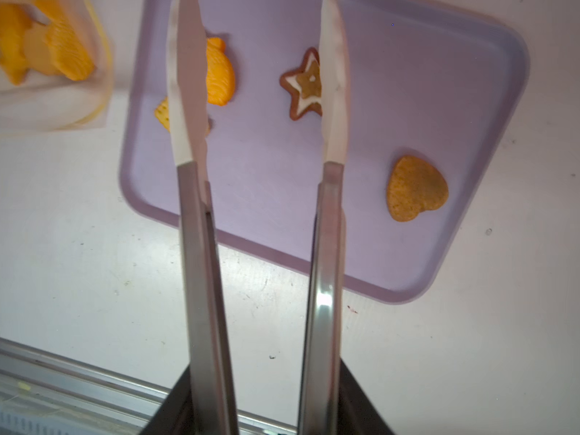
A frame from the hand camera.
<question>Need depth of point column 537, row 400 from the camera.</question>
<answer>27.0 cm</answer>
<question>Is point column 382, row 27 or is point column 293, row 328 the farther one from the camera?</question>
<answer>point column 293, row 328</answer>
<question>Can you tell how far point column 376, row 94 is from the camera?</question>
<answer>22.1 cm</answer>
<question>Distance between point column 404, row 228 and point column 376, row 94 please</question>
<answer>11.8 cm</answer>
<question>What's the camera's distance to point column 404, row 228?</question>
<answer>24.2 cm</answer>
